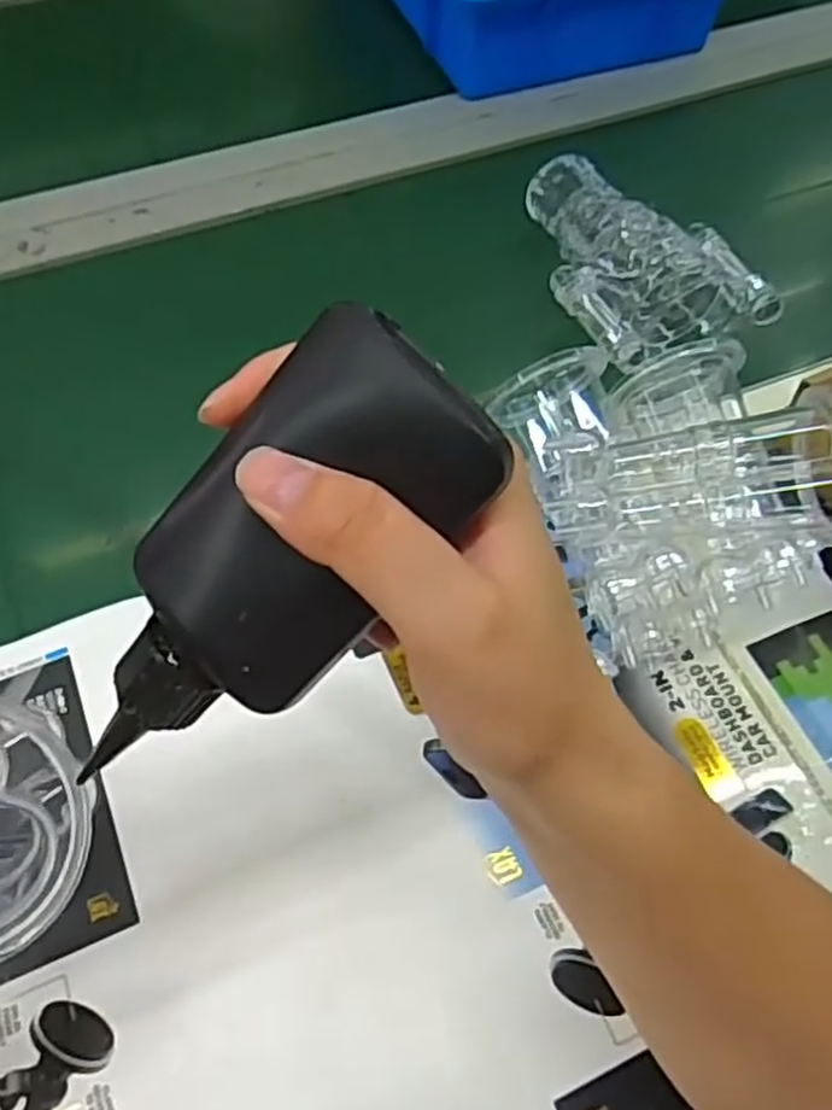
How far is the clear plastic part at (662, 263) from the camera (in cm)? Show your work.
Opposite edges: (552, 159), (728, 335)
Actual size ≈ 17.4 cm
Apparent size = √((728 − 552)² + (335 − 159)²) = 249 px
Focal length ≈ 840 px
Distance from the camera = focal length × actual size ÷ apparent size = 840 × 17.4 ÷ 249 = 58.7 cm
